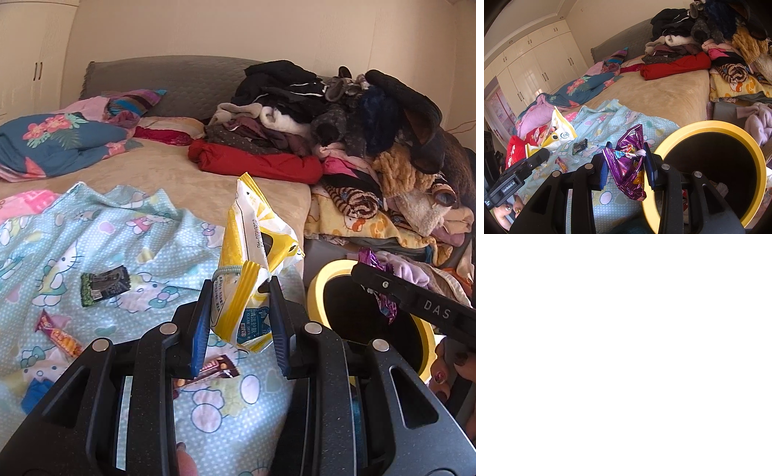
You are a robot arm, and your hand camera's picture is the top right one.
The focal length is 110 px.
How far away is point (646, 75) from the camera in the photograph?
0.723 meters

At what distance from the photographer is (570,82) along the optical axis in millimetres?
1019

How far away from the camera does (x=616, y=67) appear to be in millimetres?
1231

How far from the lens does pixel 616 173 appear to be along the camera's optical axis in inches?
3.57

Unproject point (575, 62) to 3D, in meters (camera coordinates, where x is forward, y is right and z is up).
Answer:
(2.516, -1.419, 1.523)

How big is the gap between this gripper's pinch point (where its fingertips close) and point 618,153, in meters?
0.032

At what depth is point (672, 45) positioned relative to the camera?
0.648 m

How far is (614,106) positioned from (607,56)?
1.699m

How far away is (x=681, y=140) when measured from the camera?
221 millimetres

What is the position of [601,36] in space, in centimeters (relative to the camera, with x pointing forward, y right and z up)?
(179.4, -54.1, 170.0)

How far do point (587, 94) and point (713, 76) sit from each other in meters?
0.994

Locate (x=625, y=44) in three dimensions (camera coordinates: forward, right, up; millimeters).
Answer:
(1406, -26, 1119)

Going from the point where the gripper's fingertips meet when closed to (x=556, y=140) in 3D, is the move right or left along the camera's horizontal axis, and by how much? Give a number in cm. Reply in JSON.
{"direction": "left", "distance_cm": 10.8}

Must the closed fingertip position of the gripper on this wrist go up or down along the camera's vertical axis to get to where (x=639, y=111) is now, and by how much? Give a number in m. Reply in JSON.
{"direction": "up", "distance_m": 0.064}

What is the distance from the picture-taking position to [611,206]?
0.184 metres

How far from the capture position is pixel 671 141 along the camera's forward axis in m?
0.214

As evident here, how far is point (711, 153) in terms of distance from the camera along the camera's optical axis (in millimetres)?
214

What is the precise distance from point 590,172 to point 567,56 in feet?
10.565

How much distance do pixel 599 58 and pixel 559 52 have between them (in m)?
1.354

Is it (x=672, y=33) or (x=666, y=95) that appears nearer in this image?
(x=666, y=95)

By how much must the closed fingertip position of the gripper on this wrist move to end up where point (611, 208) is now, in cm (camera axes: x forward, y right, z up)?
(5.2, -3.4, -16.1)

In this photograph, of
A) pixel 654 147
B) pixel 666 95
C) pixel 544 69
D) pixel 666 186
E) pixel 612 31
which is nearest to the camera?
pixel 666 186

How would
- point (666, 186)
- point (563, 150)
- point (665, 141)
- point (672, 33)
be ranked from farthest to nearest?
point (672, 33) > point (563, 150) > point (665, 141) > point (666, 186)

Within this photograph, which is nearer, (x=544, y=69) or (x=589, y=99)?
(x=589, y=99)

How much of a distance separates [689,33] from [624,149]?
874 mm

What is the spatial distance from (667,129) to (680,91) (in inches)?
9.77

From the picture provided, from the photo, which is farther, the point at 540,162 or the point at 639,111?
the point at 639,111
